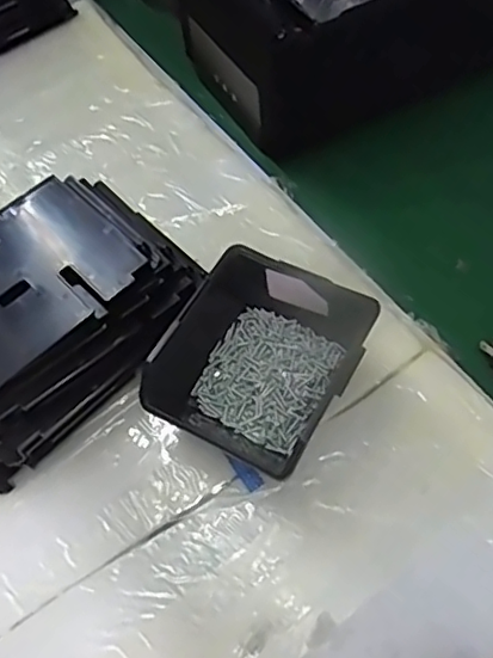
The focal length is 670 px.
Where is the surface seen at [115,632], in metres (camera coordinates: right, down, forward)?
(-0.080, 0.186, 0.414)

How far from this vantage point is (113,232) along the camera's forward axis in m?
0.487

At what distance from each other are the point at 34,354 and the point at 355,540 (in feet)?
0.789

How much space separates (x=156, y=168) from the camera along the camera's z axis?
0.617 meters

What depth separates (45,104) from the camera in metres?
0.686

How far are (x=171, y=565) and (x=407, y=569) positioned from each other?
15.0 cm

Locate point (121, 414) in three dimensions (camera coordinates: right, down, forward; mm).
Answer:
(-91, 63, 489)

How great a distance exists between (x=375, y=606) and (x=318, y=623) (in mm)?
37

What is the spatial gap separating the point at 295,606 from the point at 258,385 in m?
0.147

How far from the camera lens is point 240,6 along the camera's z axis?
58.5cm

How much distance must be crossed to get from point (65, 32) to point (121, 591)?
60.7 centimetres

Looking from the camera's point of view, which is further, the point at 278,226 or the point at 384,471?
the point at 278,226

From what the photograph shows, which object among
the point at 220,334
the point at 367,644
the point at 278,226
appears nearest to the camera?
the point at 367,644

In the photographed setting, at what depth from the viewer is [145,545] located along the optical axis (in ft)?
1.447

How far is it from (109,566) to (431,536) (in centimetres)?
20.8

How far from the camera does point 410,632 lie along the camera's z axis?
0.398 m

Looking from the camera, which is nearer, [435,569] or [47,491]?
[435,569]

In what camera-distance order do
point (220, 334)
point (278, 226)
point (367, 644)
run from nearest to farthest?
point (367, 644), point (220, 334), point (278, 226)

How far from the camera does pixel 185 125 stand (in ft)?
2.098

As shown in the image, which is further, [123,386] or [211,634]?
[123,386]

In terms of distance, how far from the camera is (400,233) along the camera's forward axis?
600mm

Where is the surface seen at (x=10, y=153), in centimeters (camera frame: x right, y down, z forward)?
(-22.9, -17.0, 65.5)

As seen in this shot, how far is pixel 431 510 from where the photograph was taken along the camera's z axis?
1.410ft
